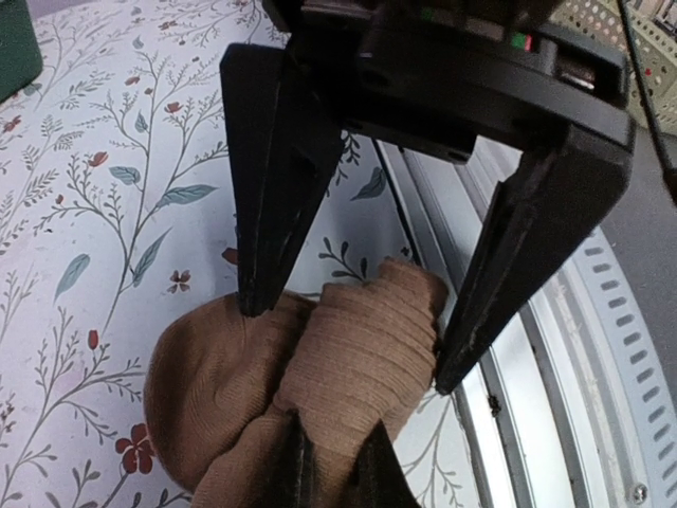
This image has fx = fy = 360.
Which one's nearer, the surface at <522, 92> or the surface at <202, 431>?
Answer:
The surface at <522, 92>.
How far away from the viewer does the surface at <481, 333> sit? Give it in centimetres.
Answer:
8.5 cm.
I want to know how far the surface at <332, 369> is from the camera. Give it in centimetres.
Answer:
8.5 cm.
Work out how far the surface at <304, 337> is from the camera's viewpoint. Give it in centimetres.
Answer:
9.7 cm.
